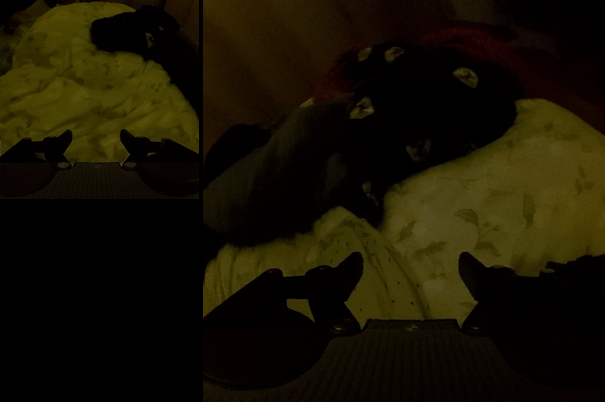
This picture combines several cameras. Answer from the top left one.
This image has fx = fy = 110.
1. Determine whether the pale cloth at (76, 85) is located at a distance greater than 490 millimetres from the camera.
no
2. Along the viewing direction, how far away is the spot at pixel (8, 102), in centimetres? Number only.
25.3
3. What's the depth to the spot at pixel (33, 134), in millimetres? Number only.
254
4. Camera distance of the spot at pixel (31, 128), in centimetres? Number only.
25.7
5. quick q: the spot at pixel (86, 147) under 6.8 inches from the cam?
no
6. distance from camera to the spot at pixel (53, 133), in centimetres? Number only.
26.7
